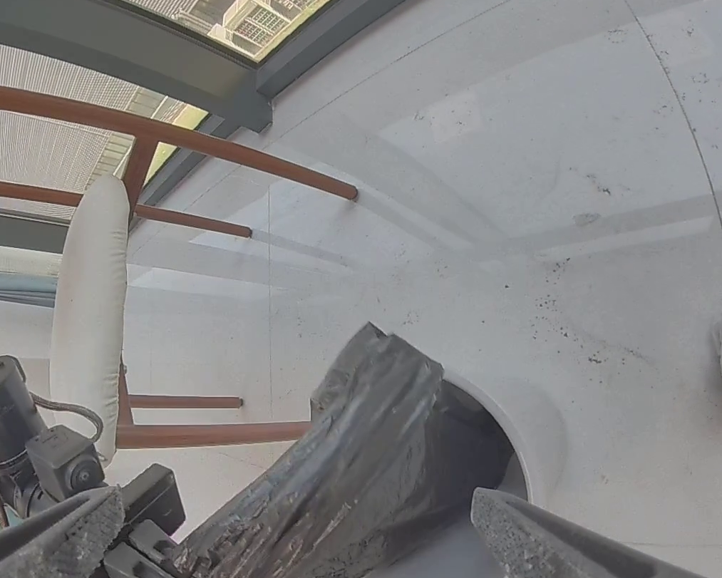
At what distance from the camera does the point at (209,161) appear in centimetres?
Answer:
110.8 cm
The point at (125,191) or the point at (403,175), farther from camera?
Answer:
The point at (403,175)
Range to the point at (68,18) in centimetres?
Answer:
50.5 cm
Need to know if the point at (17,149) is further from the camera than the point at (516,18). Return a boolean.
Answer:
True
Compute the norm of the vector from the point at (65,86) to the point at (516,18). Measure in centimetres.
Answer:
110.0 cm
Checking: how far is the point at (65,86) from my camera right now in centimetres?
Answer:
76.3 cm
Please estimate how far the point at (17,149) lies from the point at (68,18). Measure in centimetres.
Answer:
72.5 cm
